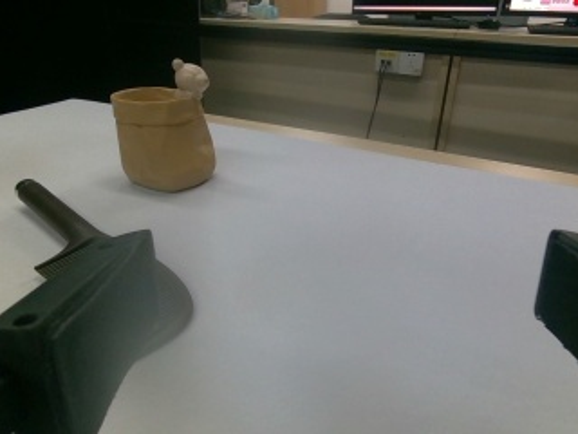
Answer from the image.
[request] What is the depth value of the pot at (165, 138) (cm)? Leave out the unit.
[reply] 33
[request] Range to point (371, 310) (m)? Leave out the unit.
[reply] 0.22
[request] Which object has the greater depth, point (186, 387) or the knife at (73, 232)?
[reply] knife at (73, 232)
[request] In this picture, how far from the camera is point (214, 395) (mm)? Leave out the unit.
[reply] 173
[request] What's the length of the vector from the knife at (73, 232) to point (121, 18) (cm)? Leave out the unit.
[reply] 117
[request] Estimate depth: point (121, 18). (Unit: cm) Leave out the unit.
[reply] 120
